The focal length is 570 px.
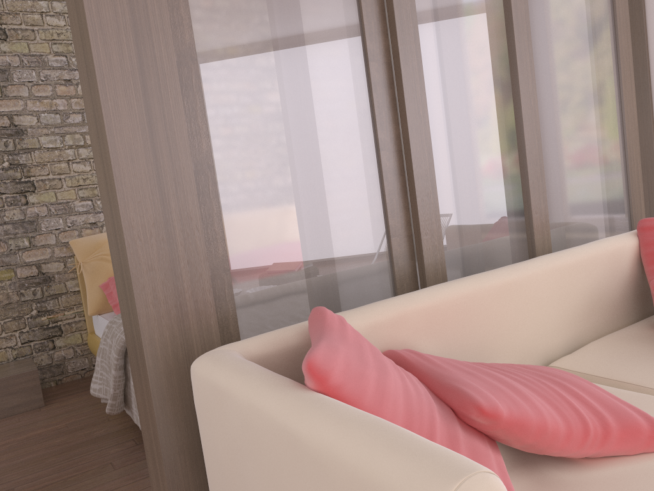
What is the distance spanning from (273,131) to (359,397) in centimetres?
99

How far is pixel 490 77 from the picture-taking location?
217cm

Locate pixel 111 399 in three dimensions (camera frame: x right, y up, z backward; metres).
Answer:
(-1.03, -0.73, -2.70)

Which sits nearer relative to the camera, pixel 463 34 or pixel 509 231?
pixel 463 34

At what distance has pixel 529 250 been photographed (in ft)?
7.40

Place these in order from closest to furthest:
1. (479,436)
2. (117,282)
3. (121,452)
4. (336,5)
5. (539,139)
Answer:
(479,436)
(117,282)
(336,5)
(539,139)
(121,452)

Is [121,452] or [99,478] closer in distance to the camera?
[99,478]

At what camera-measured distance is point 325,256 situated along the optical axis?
1833mm

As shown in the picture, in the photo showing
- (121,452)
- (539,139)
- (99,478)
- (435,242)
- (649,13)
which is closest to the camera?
(435,242)

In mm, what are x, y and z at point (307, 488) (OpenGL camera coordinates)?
(-30, -372, -869)

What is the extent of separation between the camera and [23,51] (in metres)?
3.78

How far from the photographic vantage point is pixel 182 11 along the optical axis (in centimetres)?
156

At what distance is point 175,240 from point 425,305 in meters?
0.70

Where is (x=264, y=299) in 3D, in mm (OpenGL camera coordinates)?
(-191, -164, -1718)

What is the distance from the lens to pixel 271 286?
5.68 feet

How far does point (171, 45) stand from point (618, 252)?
1706mm

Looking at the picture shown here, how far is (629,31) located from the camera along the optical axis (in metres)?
2.56

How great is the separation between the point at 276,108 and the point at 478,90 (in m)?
0.84

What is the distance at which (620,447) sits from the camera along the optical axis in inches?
46.5

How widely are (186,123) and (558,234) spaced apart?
1.56m

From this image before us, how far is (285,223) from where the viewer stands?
5.75 feet

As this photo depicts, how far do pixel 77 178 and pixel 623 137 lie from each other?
11.1 feet
